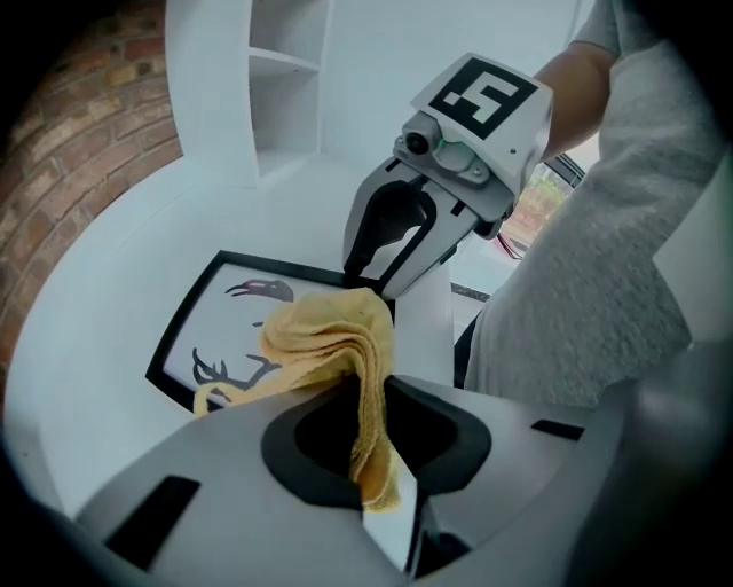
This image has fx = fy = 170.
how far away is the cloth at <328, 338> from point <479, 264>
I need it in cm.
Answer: 123.6 centimeters
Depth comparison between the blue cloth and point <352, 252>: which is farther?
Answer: no blue cloth in view
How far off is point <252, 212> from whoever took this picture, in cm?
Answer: 22.8 centimeters
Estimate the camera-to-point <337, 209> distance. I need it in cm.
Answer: 25.9 centimeters
